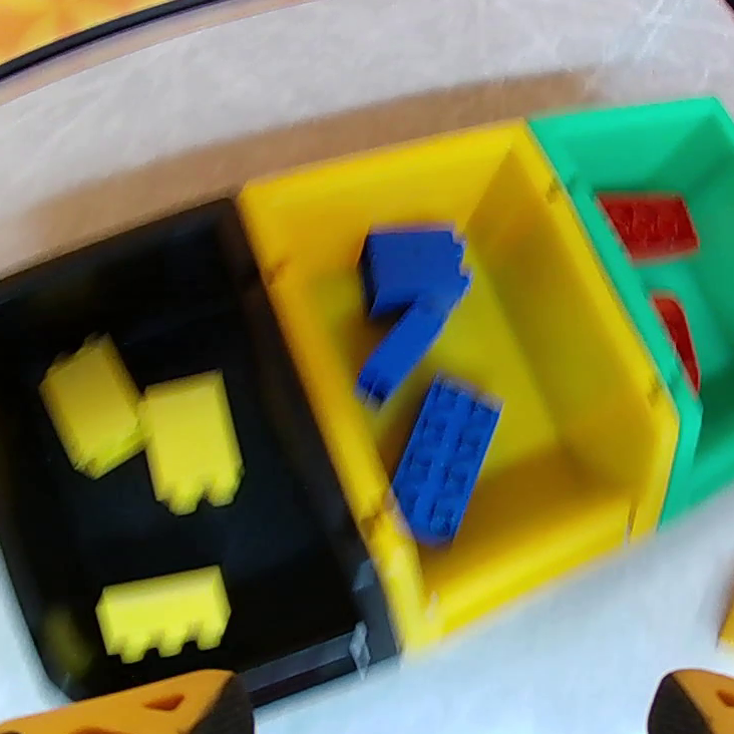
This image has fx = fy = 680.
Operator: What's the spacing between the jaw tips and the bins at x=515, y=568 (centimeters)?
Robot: 16.1 centimeters.
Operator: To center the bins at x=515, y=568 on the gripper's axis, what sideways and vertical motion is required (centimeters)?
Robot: 4.1 centimeters to the right, then 9.8 centimeters down.
